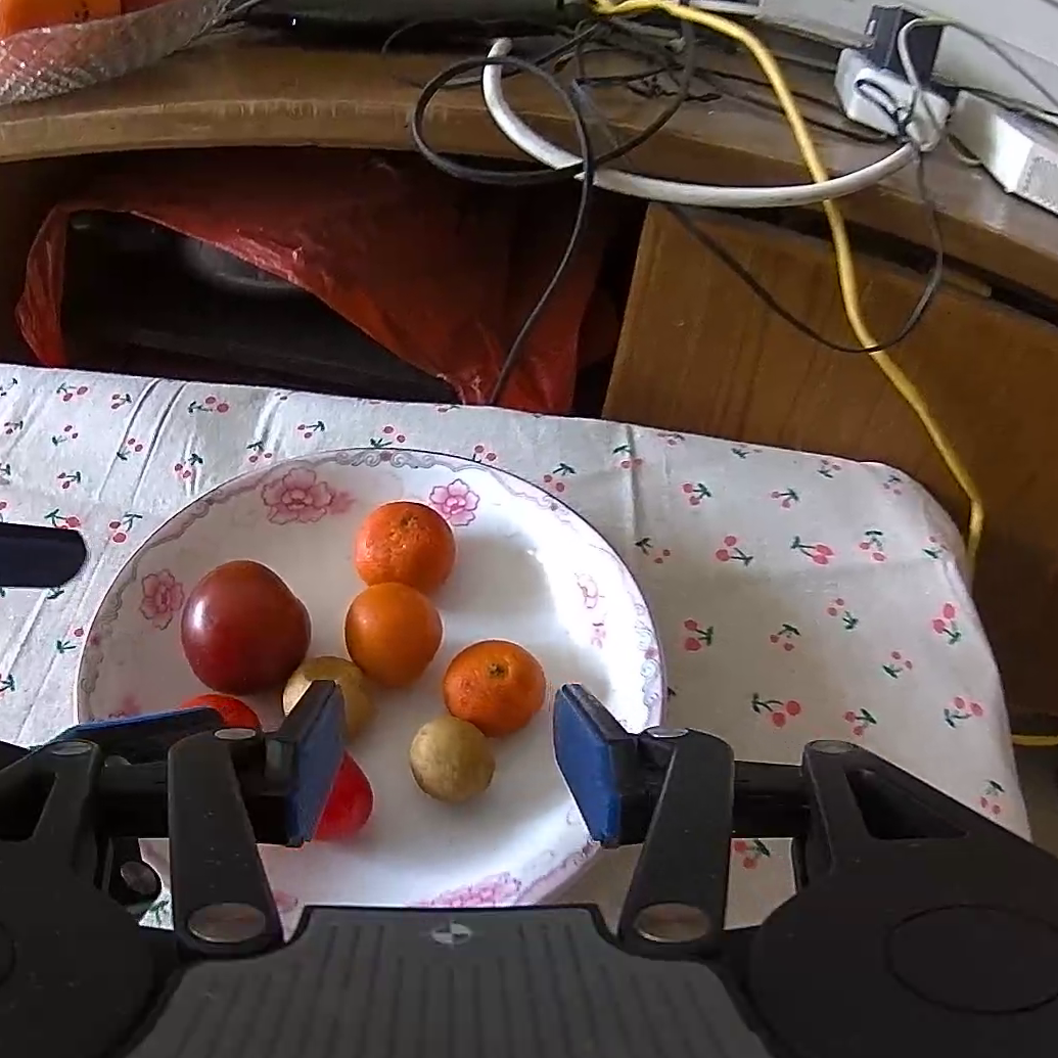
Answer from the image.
Q: Compared with 30 millimetres, is the large dark-red tomato seen at (245, 627) wider?
A: Yes.
Q: Taking the large dark-red tomato seen at (245, 627) as the reference point, is the white floral plate seen at (560, 527) to the right or to the left in the picture?
A: right
Q: Horizontally, relative to the wooden cabinet seen at (811, 369), is the white floral plate seen at (560, 527) left or right in the picture?
A: left
Q: Looking from the large dark-red tomato seen at (245, 627) in the image, is the wooden cabinet seen at (811, 369) up or down?
A: up
